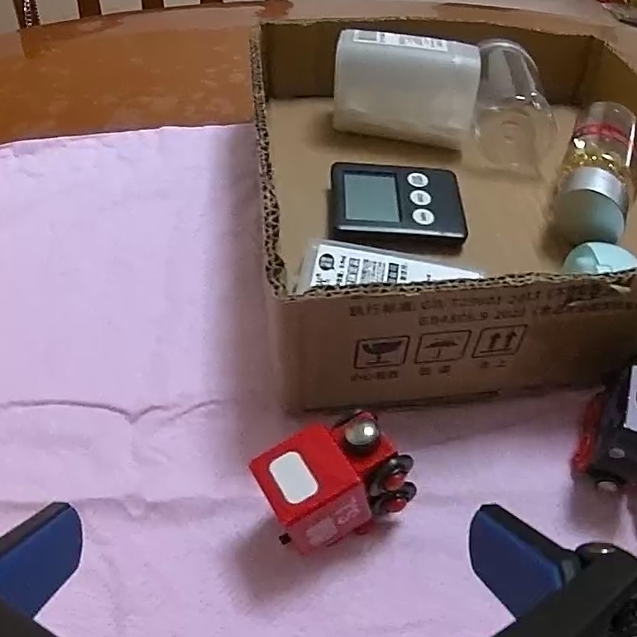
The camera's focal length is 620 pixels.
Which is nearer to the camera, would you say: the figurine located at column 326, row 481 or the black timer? figurine
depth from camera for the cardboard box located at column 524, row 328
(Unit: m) 0.219
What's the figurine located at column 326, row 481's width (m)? 0.045
